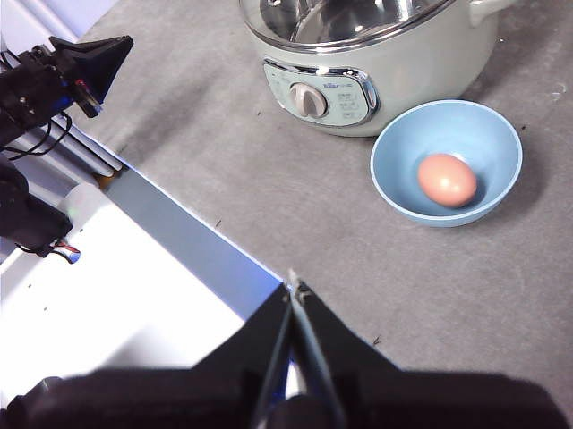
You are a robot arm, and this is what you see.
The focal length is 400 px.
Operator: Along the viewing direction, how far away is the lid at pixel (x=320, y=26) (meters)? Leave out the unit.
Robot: 0.46
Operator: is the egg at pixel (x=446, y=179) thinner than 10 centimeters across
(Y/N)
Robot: Y
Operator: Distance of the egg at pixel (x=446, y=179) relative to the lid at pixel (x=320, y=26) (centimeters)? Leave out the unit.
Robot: 23
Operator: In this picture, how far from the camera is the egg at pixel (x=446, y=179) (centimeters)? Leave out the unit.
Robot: 35
